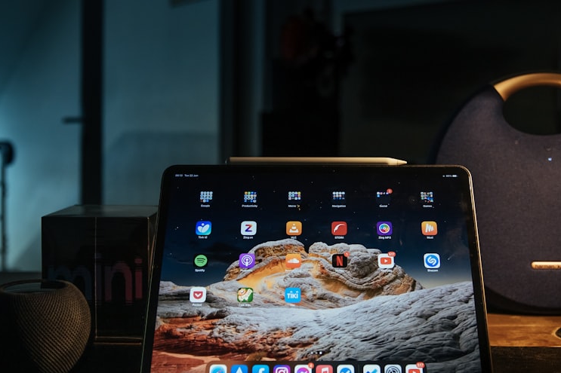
(1) What's the z-distance of the harman kardon logo near (555,265) from the camera, in mm?
Solution: 1099 millimeters
(2) Distance of the speaker handle near (550,81) from the lens, in mm?
Solution: 1125 millimeters
(3) Would you say the round speaker grille near (32,333) or the black speaker box near (560,197) is farther from the camera?
Solution: the black speaker box
(4) What's the straight distance from the black speaker box near (560,197) over to the ipad near (315,288), in mm?
Solution: 323 millimeters
(5) What's the range from the camera to the ipad near (315,288), in mm?
Solution: 935 millimeters
(6) Where along the depth axis is the spot at (260,303), counting from the camera, in mm?
Solution: 928 millimeters
